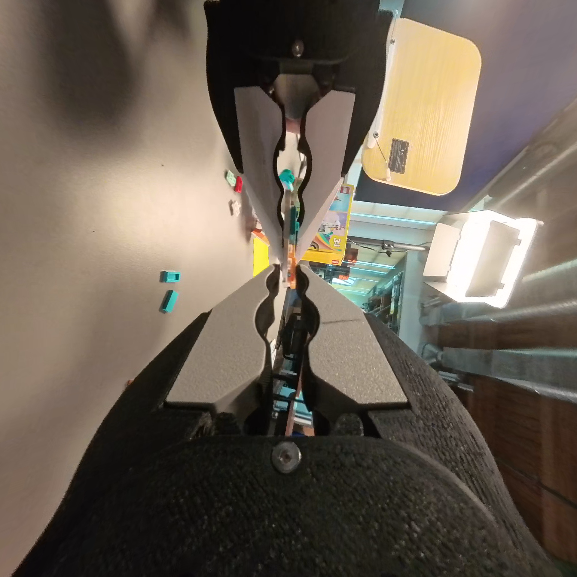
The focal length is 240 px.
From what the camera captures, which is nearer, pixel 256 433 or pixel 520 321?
pixel 256 433

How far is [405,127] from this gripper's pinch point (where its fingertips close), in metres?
0.567

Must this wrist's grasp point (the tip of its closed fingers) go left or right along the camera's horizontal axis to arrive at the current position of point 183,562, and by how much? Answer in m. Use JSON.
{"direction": "left", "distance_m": 0.016}

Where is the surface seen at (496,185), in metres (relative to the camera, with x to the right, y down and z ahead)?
(1.523, -0.755, 1.777)

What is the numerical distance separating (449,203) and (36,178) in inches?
104.15

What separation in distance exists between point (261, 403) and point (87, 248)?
0.114 m

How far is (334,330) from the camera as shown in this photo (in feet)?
0.287

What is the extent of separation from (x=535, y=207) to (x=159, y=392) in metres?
4.338

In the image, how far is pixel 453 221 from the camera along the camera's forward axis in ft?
2.557

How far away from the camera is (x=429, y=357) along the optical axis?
4.433 metres

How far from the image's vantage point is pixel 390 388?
6.7cm

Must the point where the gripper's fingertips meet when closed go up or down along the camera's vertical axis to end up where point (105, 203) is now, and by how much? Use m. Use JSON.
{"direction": "up", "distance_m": 0.030}

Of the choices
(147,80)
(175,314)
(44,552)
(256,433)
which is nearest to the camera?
(44,552)

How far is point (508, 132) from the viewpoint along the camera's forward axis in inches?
57.50

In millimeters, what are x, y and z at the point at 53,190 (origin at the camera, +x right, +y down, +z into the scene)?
(-98, -41, 101)

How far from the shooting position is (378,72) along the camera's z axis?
123 mm

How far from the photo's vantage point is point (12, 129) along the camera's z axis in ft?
0.281

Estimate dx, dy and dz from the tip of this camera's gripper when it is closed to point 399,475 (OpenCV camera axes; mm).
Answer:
(22, 50, -106)

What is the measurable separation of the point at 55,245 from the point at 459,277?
2.925 ft

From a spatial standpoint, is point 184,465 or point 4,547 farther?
point 4,547

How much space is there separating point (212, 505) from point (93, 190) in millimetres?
139

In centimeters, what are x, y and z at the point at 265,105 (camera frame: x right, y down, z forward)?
(-1.2, -9.7, 12.8)

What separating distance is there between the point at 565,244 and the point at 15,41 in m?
3.921

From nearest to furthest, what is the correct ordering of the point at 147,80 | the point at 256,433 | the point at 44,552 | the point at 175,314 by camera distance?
the point at 44,552, the point at 147,80, the point at 175,314, the point at 256,433

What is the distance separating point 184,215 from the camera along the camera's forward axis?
0.189m

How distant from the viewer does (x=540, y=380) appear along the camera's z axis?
2.215 metres

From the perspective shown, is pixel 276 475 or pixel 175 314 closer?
pixel 276 475
